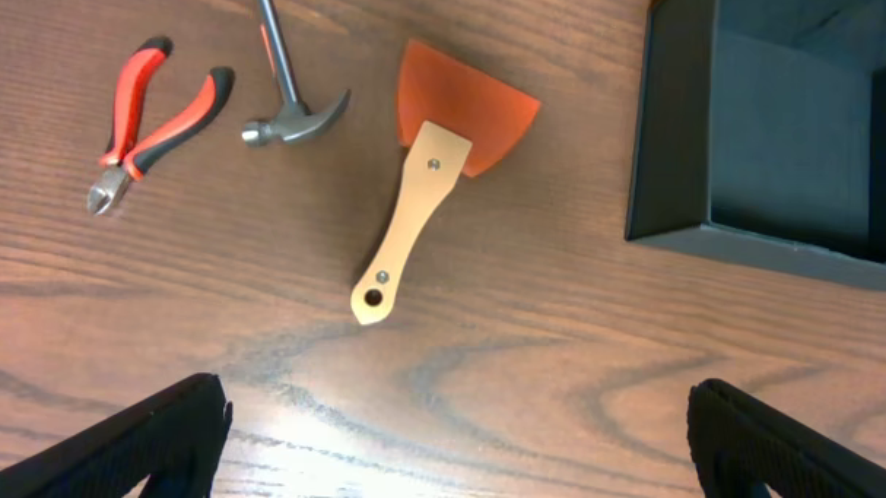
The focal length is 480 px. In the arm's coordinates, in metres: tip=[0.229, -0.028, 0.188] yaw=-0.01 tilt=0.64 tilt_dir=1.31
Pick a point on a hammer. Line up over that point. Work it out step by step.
Hammer: pixel (295, 126)
Going straight down, the gripper lands at: (396, 343)
Offset right in the image ≈ -0.065 m
Offset up in the image ≈ 0.128 m
Image right, in the arm's axes = (cos(yaw), sin(yaw)) = (cos(-0.01), sin(-0.01)) = (1.000, -0.010)
Image up, in the arm's axes = (-sin(yaw), cos(yaw)) = (0.010, 1.000)
Move = offset right × image right + offset up × image up = -0.065 × (1.000, -0.010) + 0.128 × (0.010, 1.000) = (-0.064, 0.129) m
New position = tip + move = (0.229, -0.028) + (-0.064, 0.129) = (0.165, 0.101) m
Distance to move = √((-0.064)² + 0.129²) = 0.144 m
Lined up before moving (within 0.02 m)? 0.144 ≥ 0.02, so no
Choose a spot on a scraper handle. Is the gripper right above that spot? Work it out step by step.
Scraper handle: pixel (441, 148)
Going straight down, the gripper lands at: (396, 343)
Offset right in the image ≈ 0.022 m
Offset up in the image ≈ 0.119 m
Image right, in the arm's axes = (cos(yaw), sin(yaw)) = (cos(-0.01), sin(-0.01)) = (1.000, -0.010)
Image up, in the arm's axes = (-sin(yaw), cos(yaw)) = (0.010, 1.000)
Move = offset right × image right + offset up × image up = 0.022 × (1.000, -0.010) + 0.119 × (0.010, 1.000) = (0.023, 0.119) m
New position = tip + move = (0.229, -0.028) + (0.023, 0.119) = (0.252, 0.091) m
Distance to move = √(0.023² + 0.119²) = 0.121 m
Lined up (within 0.02 m)? 0.121 ≥ 0.02, so no
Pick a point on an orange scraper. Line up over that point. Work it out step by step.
Orange scraper: pixel (466, 116)
Going straight down, the gripper lands at: (396, 343)
Offset right in the image ≈ 0.039 m
Offset up in the image ≈ 0.145 m
Image right, in the arm's axes = (cos(yaw), sin(yaw)) = (cos(-0.01), sin(-0.01)) = (1.000, -0.010)
Image up, in the arm's axes = (-sin(yaw), cos(yaw)) = (0.010, 1.000)
Move = offset right × image right + offset up × image up = 0.039 × (1.000, -0.010) + 0.145 × (0.010, 1.000) = (0.040, 0.145) m
New position = tip + move = (0.229, -0.028) + (0.040, 0.145) = (0.269, 0.117) m
Distance to move = √(0.040² + 0.145²) = 0.150 m
Lined up before moving (within 0.02 m)? 0.150 ≥ 0.02, so no
